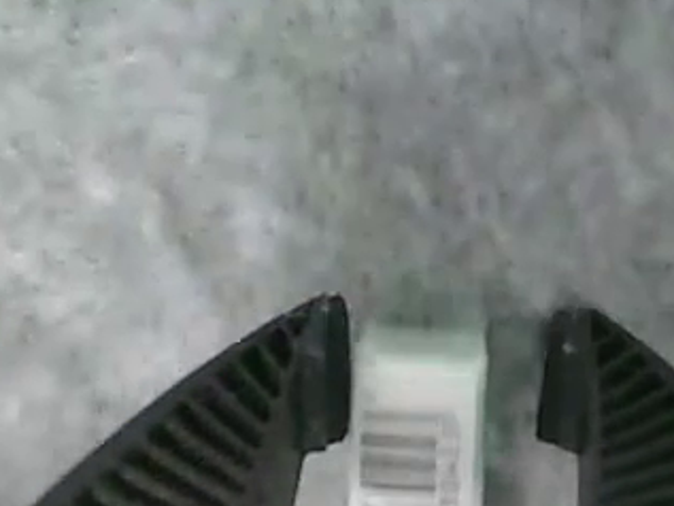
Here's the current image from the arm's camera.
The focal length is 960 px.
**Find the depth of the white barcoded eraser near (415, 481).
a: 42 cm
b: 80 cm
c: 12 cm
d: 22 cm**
c

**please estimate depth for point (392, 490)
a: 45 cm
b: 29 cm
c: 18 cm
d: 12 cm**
d

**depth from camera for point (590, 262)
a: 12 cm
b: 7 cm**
a

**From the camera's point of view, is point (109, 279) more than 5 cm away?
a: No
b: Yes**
b

